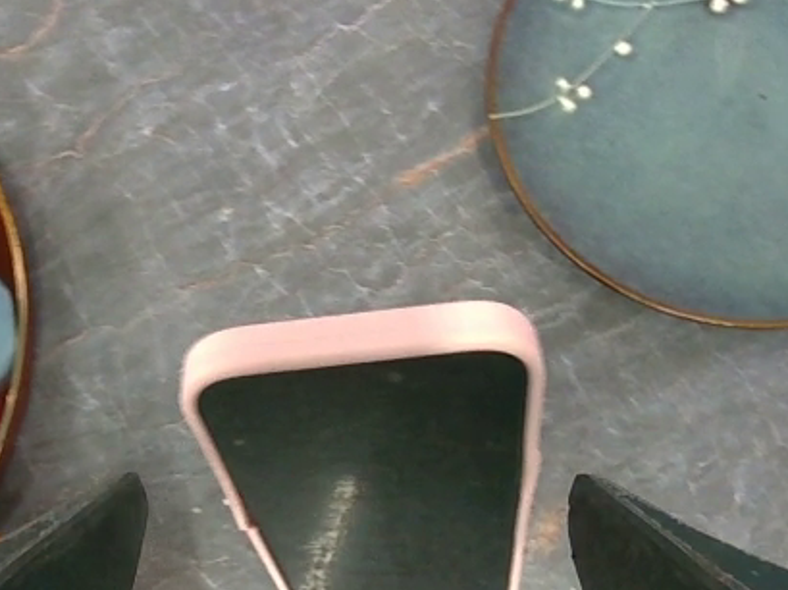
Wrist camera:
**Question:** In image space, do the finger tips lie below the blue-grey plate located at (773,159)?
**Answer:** yes

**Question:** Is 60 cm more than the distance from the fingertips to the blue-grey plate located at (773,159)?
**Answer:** yes

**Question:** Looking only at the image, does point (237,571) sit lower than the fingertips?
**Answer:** yes

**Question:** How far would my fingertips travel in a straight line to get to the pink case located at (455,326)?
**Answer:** ~38 mm

